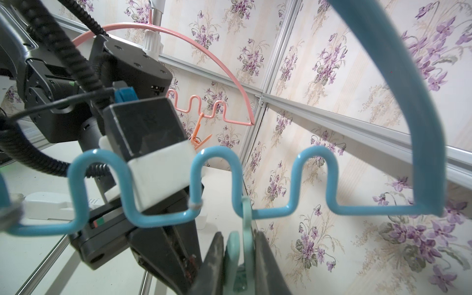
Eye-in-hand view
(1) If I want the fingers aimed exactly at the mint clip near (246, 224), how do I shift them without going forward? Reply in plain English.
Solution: 0.004 m right and 0.022 m up in the gripper's own frame.
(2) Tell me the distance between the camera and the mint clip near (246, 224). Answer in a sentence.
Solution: That's 0.079 m.
